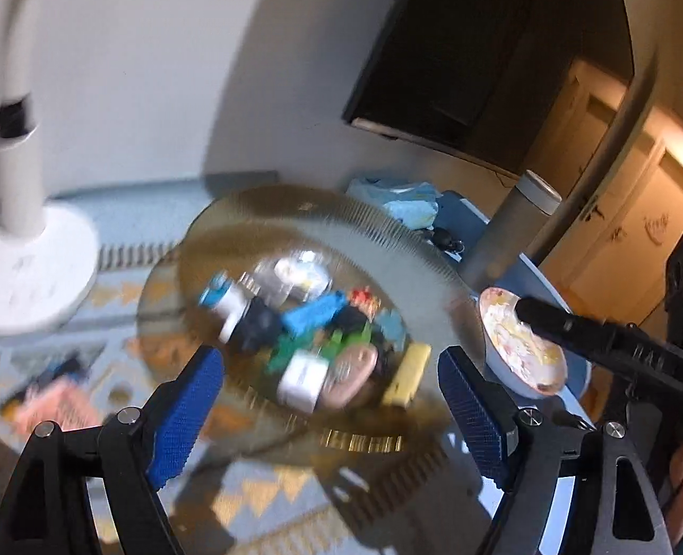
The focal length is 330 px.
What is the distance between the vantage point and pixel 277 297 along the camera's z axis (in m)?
0.272

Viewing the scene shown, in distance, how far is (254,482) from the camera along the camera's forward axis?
18.3 cm

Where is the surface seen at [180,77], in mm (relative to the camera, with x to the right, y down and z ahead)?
(-157, -196, 248)

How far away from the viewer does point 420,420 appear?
0.705 feet

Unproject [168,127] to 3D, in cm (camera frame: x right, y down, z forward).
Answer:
(-18.1, -15.7, 28.1)

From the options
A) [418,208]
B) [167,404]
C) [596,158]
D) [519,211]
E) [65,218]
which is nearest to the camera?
[167,404]

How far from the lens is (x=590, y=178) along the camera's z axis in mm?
1250

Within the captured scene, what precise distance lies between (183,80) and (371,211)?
251 mm

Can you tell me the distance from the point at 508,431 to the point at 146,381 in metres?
0.227

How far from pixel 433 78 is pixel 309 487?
1.256 ft

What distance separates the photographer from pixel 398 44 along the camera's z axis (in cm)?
23.6

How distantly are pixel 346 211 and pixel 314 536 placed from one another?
1.030ft

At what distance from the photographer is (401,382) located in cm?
25.9

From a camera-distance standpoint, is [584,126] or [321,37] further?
[584,126]

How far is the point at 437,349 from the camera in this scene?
1.028 feet

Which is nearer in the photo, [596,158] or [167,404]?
[167,404]

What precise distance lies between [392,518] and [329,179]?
0.429 metres

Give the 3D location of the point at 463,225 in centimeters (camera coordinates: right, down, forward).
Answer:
(21.7, -9.0, 54.8)

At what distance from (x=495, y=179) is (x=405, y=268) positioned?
534 millimetres

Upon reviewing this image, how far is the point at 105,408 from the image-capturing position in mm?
168

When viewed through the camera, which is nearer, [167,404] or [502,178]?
[167,404]

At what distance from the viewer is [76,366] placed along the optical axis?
0.561ft

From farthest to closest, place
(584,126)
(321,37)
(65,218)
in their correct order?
(584,126)
(321,37)
(65,218)
